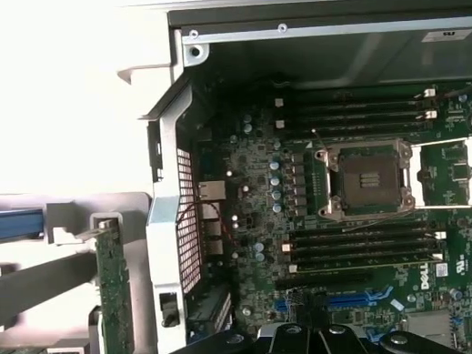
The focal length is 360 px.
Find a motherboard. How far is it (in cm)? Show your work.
Position in the image: (356, 207)
Endpoints: (350, 89), (359, 325)
Apparent size = sqrt((359 - 350)^2 + (325 - 89)^2) = 236 px
True size ≈ 23.2 cm
Depth = focal length * true size / apparent size = 360 * 23.2 / 236 = 35.4 cm
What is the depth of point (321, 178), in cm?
35.0
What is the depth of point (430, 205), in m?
0.35
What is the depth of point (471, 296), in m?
0.36
